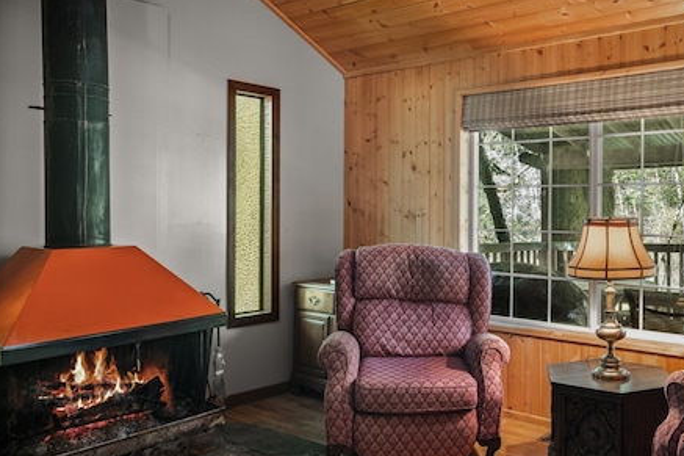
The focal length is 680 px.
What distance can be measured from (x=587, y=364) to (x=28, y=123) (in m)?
3.04

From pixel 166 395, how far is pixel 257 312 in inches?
51.2

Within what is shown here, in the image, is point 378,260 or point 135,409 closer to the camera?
point 135,409

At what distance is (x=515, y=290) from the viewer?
168 inches

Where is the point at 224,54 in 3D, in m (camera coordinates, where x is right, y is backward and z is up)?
(-0.72, -4.26, 1.07)

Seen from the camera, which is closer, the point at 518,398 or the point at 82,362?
the point at 82,362

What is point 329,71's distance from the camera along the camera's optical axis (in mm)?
4872

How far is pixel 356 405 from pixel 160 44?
2.28m

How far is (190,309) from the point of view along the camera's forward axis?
320 cm

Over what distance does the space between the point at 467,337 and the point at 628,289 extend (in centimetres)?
107

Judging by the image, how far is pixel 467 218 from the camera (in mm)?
4397

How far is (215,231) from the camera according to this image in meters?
4.22

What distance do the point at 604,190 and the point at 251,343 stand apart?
7.81 feet

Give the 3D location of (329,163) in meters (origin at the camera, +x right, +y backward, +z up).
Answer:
(-0.09, -4.92, 0.46)

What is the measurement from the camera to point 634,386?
2.99 m

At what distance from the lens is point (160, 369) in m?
3.23

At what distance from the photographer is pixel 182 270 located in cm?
407

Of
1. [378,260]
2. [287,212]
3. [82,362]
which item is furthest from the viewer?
[287,212]

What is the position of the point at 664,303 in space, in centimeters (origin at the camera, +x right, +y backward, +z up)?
(192, -393, -45)

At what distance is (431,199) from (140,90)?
1.92m

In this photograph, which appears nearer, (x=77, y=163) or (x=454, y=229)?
(x=77, y=163)

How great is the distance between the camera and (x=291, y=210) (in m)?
4.67

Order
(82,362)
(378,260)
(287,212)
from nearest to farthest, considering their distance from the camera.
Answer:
(82,362) < (378,260) < (287,212)
